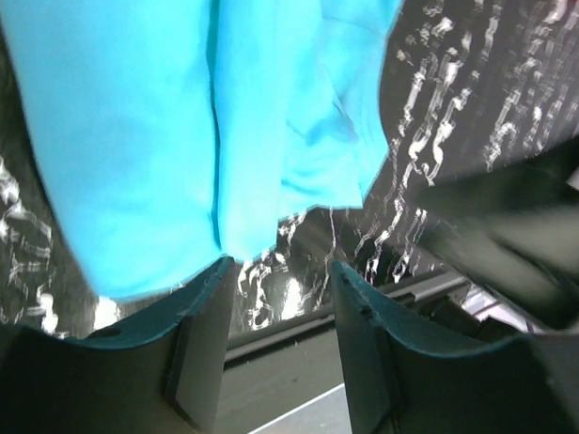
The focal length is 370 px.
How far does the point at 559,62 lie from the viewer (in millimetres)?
475

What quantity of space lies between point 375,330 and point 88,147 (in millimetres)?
142

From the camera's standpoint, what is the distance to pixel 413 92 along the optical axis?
1.076 feet

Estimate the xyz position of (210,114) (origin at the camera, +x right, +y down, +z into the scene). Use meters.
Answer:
(-0.041, -0.054, 0.191)

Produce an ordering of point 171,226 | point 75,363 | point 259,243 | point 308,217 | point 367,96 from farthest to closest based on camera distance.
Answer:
point 308,217 → point 367,96 → point 259,243 → point 171,226 → point 75,363

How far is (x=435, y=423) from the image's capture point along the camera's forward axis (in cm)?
5.6

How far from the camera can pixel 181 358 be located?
7.6cm

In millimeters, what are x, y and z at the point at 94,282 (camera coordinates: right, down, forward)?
(-100, 33, 185)

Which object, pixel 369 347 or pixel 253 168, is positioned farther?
pixel 253 168

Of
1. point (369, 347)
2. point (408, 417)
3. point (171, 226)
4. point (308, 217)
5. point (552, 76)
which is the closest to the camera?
point (408, 417)

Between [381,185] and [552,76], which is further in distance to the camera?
[552,76]

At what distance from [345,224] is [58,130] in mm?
259

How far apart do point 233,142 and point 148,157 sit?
0.04 m

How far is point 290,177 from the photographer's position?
266 millimetres

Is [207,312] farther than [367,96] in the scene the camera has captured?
No

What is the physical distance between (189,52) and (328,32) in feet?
0.35

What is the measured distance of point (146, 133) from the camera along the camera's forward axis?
17.2 cm

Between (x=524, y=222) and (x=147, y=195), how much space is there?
0.18 m

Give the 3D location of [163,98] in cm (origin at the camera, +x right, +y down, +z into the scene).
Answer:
(-5.9, -5.6, 17.1)

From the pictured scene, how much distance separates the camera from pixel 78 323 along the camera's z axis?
23.4 cm

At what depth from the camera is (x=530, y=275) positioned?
17.1cm

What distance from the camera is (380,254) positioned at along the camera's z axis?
42.2 cm

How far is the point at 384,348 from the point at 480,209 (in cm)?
18.8
